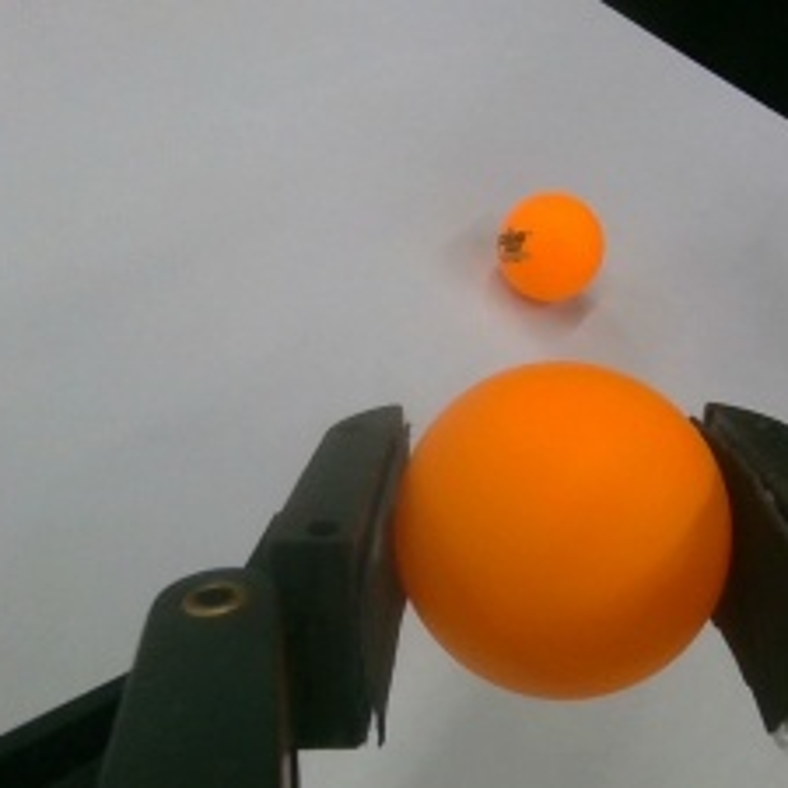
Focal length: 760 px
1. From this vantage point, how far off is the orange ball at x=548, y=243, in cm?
about 26.9 cm
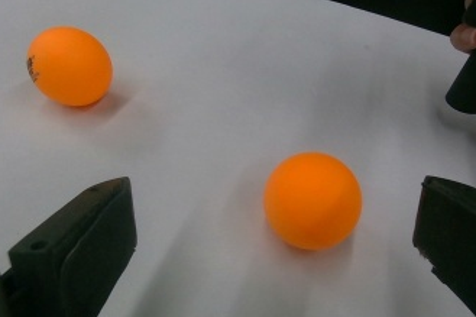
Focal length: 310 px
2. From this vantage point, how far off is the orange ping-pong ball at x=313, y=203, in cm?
about 11.3 cm
